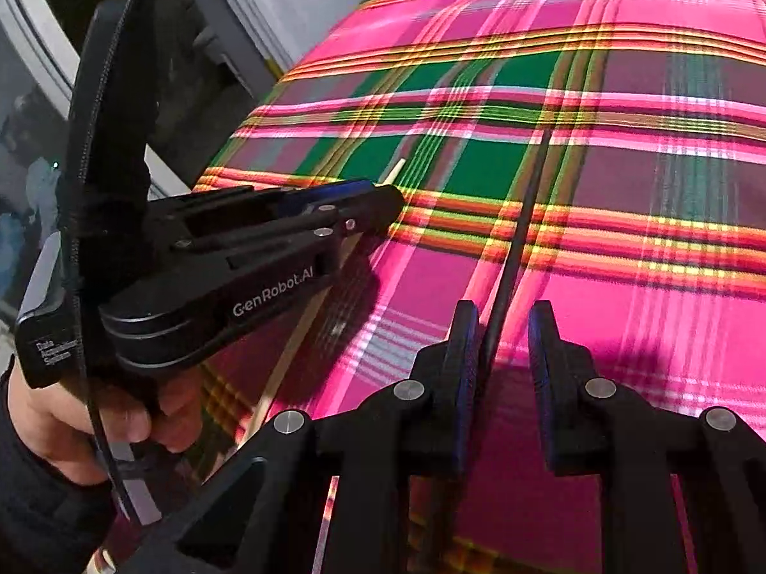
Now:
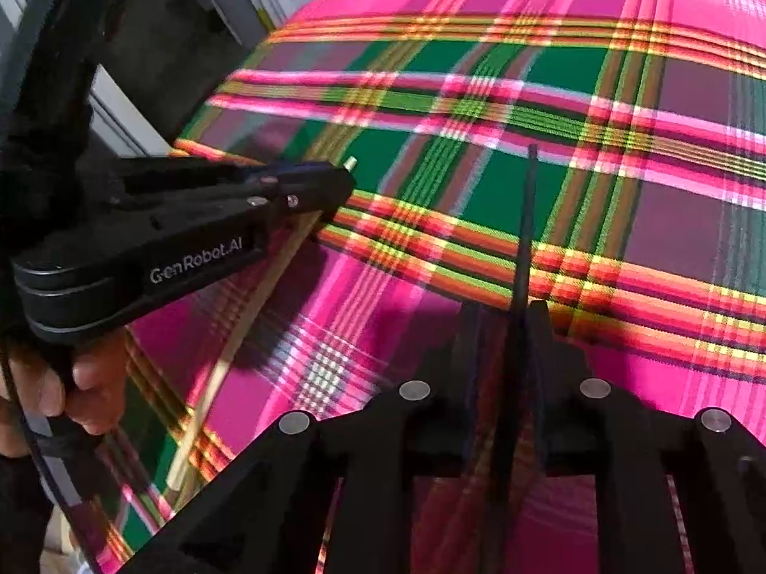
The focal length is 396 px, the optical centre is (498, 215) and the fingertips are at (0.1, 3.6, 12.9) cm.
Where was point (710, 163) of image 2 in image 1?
[647, 126]
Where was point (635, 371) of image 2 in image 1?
[584, 292]
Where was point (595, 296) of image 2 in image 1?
[549, 235]
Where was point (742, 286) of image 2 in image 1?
[678, 215]
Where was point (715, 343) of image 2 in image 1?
[656, 262]
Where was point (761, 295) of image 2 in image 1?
[697, 221]
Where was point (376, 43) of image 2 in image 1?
[375, 72]
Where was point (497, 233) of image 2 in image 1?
[471, 198]
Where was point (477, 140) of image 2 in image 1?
[456, 133]
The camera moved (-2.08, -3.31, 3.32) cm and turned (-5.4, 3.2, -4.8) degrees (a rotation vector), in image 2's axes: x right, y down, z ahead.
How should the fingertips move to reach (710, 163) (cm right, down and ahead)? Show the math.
In image 1: (647, 126)
Lens distortion: too large to triangulate
Estimated depth ~ 14.4 cm
Right of the camera ~ 8.6 cm
Down from the camera ~ -2.1 cm
Offset = (right, down, depth) - fingertips = (8.6, -2.1, 14.4) - (0.1, 3.6, 12.9) = (8.5, -5.7, 1.5) cm
Would closing now pinch that exact spot? no
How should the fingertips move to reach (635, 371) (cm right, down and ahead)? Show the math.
In image 1: (584, 292)
Lens distortion: too large to triangulate
Estimated depth ~ 11.3 cm
Right of the camera ~ 4.4 cm
Down from the camera ~ 5.0 cm
Offset = (right, down, depth) - fingertips = (4.4, 5.0, 11.3) - (0.1, 3.6, 12.9) = (4.3, 1.4, -1.6) cm
Would closing now pinch that exact spot? maybe
